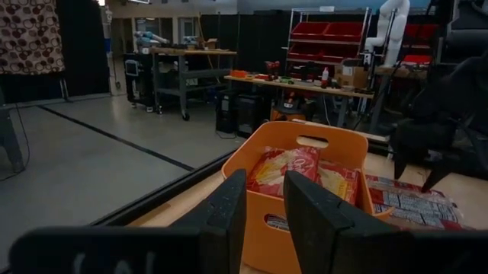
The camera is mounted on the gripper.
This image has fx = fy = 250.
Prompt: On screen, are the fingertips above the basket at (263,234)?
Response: yes

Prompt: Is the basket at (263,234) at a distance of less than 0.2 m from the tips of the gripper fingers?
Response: yes

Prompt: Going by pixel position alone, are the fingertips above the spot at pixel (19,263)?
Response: yes

